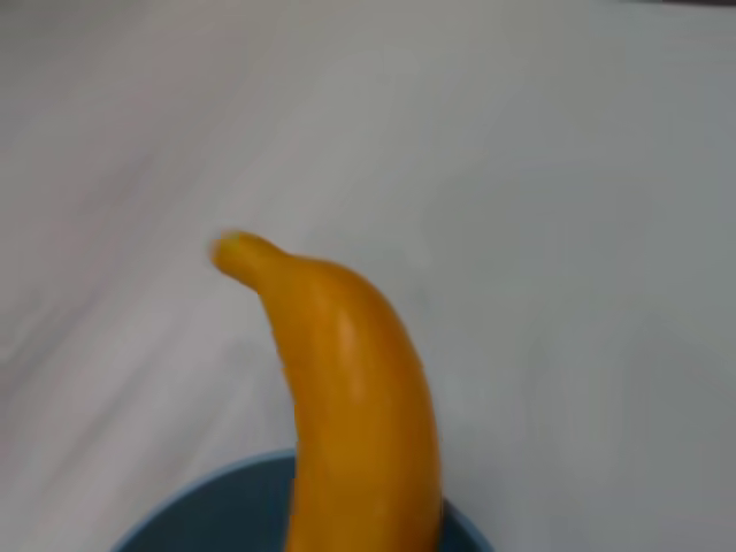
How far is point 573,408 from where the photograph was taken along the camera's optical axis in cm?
27.6

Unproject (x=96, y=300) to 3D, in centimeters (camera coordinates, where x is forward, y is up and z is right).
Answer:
(39.3, -1.3, -15.7)

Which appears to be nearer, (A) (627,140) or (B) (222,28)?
(A) (627,140)

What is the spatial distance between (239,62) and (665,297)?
34.6cm

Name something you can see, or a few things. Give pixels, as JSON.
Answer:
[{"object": "bowl", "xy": [197, 511]}, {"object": "banana", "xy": [357, 392]}]

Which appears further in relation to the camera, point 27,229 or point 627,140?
point 27,229

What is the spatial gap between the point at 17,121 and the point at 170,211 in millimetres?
213

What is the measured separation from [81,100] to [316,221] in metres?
0.269

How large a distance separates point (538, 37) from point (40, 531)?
0.375m

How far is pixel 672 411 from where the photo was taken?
265 mm

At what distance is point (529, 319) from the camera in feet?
1.006

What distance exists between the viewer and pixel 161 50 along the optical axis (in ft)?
1.809

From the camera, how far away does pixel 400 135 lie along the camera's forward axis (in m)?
0.407

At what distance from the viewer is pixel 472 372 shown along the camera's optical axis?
0.979ft

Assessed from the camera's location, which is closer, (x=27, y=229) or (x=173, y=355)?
(x=173, y=355)

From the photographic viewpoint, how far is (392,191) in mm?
380

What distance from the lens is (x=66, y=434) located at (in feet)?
1.120

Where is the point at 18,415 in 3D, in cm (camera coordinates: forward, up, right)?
(35.8, -7.0, -18.1)
